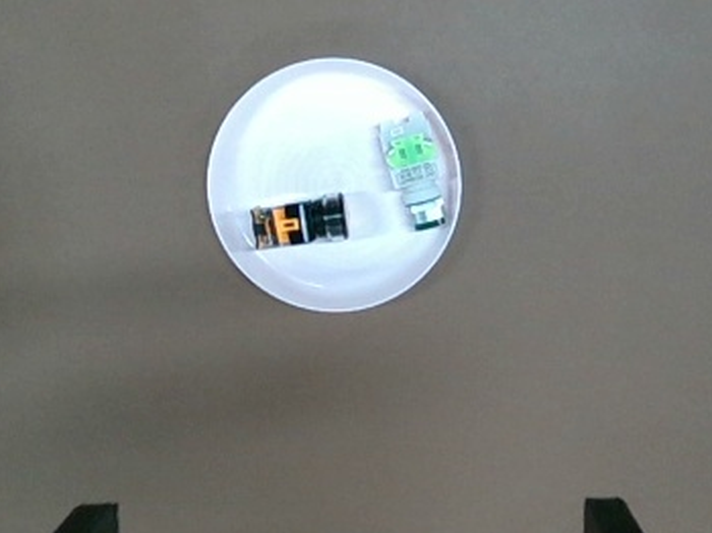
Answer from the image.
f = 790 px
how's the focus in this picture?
a bit soft
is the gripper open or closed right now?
it's open, with its two dark tips far apart.
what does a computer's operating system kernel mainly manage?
hardware and system resources
Estimate the true distance between the plate at (338, 125) and the object at (298, 226).
0.081 m or so.
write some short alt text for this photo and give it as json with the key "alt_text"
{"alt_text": "a round white plate on a plain brown surface, holding a black item with an orange marking and a pale grey item with a green marking"}
Judging by the image, how wide do you think the plate at (338, 125) is?
I'd say 0.187 m.
